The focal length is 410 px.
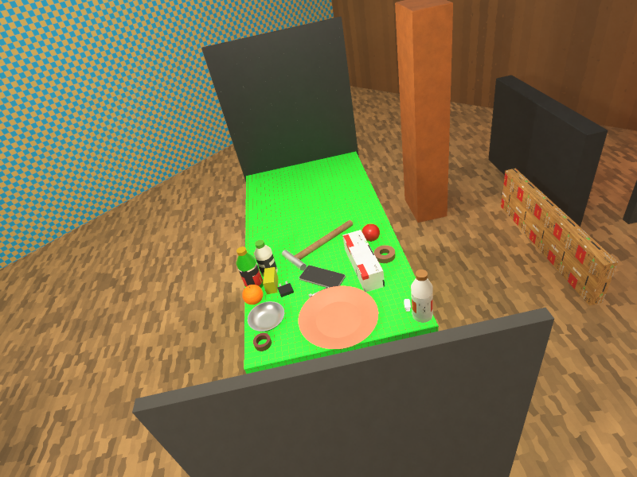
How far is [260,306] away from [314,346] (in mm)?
226

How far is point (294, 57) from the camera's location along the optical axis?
1.671 metres

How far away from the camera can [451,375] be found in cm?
58.2

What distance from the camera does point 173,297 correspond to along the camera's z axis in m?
2.401

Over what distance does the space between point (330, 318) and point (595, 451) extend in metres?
1.075

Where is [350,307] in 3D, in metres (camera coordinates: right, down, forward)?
(0.095, 0.204, 1.212)

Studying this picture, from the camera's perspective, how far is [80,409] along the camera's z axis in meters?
1.913

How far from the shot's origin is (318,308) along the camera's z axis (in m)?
1.225

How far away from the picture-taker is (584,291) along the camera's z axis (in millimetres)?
1882

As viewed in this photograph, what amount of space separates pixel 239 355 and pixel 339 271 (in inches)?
36.24

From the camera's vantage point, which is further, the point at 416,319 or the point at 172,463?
the point at 172,463

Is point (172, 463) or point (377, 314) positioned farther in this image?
point (172, 463)

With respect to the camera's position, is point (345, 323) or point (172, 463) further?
point (172, 463)

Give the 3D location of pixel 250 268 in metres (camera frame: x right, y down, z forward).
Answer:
(-0.213, 0.093, 1.281)

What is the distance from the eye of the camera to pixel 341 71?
68.04 inches

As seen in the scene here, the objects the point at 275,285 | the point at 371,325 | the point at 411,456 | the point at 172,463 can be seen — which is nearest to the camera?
the point at 411,456

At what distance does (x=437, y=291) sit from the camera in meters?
2.093

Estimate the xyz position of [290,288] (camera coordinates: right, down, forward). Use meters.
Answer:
(-0.090, 0.160, 1.300)

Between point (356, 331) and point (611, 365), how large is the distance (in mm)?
1207

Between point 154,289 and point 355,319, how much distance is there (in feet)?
5.638

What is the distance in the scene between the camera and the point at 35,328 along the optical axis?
240.1 centimetres

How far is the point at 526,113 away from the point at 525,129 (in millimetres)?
97

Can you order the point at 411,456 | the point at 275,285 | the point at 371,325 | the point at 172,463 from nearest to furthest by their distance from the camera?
1. the point at 411,456
2. the point at 371,325
3. the point at 275,285
4. the point at 172,463
